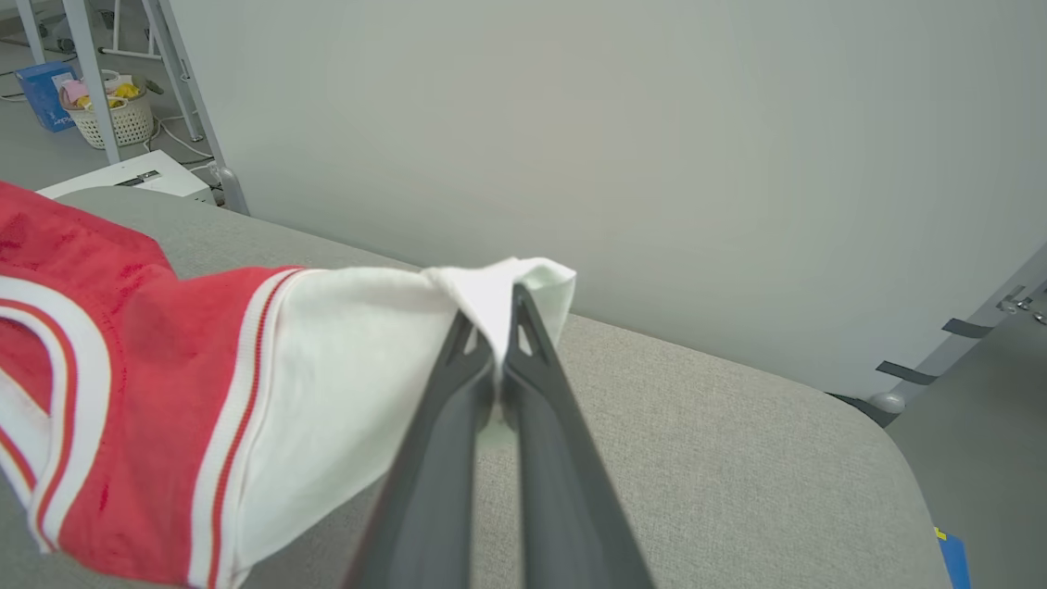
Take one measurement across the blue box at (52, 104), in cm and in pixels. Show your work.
Actual span ≈ 22.7 cm
Edges: (42, 64), (60, 131)
Span in pixels = √((60 - 42)² + (131 - 64)²) = 69 px
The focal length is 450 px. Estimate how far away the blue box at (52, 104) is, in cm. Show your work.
Distance = focal length × actual span / span in pixels = 450 × 22.7 / 69 = 148.0 cm
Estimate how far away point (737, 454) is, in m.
0.391
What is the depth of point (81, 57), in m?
1.067
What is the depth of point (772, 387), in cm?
46.5
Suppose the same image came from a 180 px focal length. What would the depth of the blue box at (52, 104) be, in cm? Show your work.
Distance = focal length × actual span / span in pixels = 180 × 22.7 / 69 = 59.2 cm
